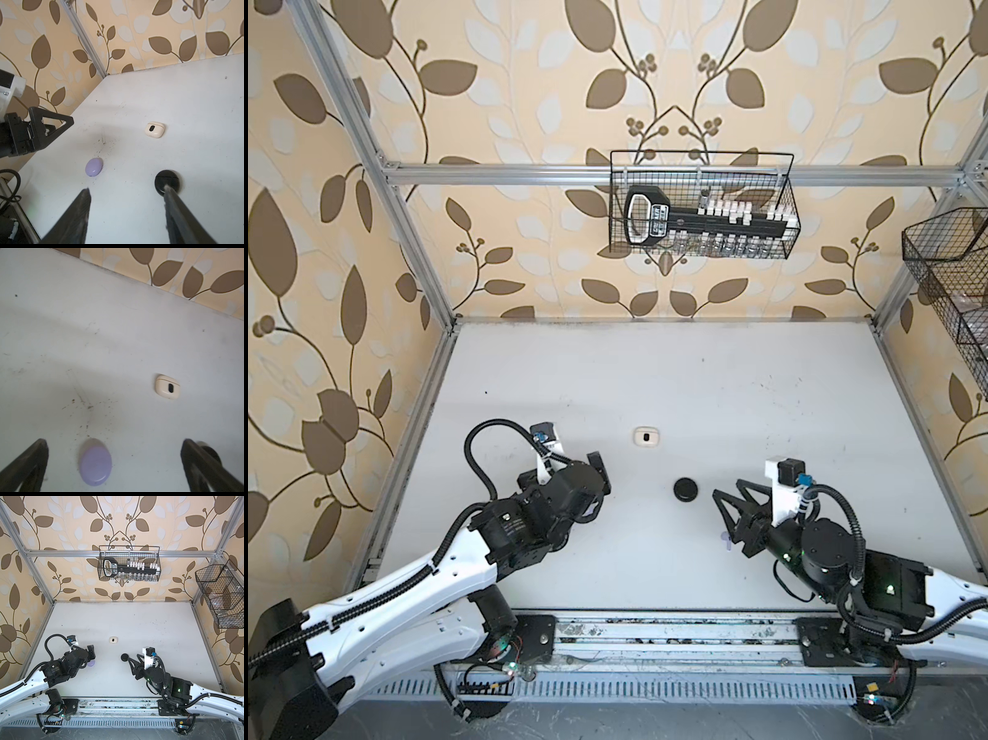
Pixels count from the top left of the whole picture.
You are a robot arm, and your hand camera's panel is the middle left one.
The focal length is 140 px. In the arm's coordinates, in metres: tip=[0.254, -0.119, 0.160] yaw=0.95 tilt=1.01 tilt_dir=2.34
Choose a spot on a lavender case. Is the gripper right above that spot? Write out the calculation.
Lavender case: pixel (95, 462)
Going straight down, the gripper lands at: (89, 451)
Gap right in the image ≈ 0.011 m
Gap up in the image ≈ -0.013 m
Image right, in the arm's axes = (cos(yaw), sin(yaw)) = (cos(0.95), sin(0.95)) = (0.582, 0.813)
Image up, in the arm's axes = (-sin(yaw), cos(yaw)) = (-0.813, 0.582)
Move = gap right × image right + gap up × image up = 0.011 × (0.582, 0.813) + (-0.013) × (-0.813, 0.582) = (0.017, 0.001) m
New position = tip + move = (0.254, -0.119) + (0.017, 0.001) = (0.271, -0.118) m
Length of the move = √(0.017² + 0.001²) = 0.017 m
Lined up (within 0.02 m)? 0.017 < 0.02, so yes
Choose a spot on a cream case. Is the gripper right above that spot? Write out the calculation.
Cream case: pixel (167, 386)
Going straight down, the gripper lands at: (89, 451)
Gap right in the image ≈ 0.152 m
Gap up in the image ≈ 0.110 m
Image right, in the arm's axes = (cos(yaw), sin(yaw)) = (cos(0.95), sin(0.95)) = (0.582, 0.813)
Image up, in the arm's axes = (-sin(yaw), cos(yaw)) = (-0.813, 0.582)
Move = gap right × image right + gap up × image up = 0.152 × (0.582, 0.813) + 0.110 × (-0.813, 0.582) = (-0.001, 0.188) m
New position = tip + move = (0.254, -0.119) + (-0.001, 0.188) = (0.253, 0.069) m
Length of the move = √((-0.001)² + 0.188²) = 0.188 m
Lined up (within 0.02 m)? 0.188 ≥ 0.02, so no
